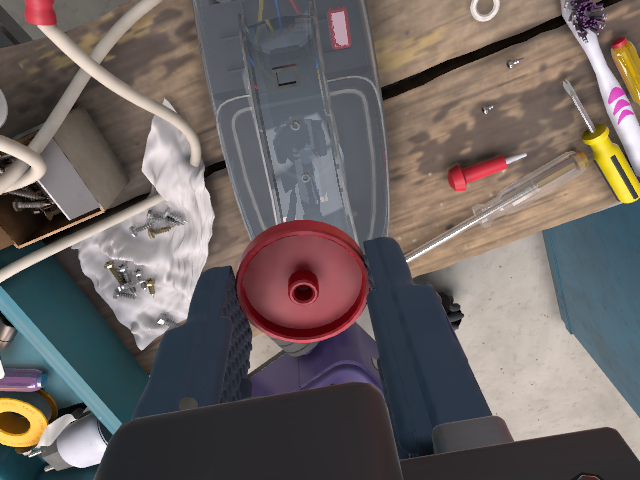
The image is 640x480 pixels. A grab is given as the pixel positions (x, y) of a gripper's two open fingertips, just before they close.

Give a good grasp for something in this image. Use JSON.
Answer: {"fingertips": [[479, 188], [480, 145]]}

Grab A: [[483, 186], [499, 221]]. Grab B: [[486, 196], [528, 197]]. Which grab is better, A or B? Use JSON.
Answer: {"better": "A", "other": "too_narrow"}

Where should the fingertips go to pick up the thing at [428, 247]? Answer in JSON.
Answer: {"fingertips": [[476, 185], [500, 227]]}

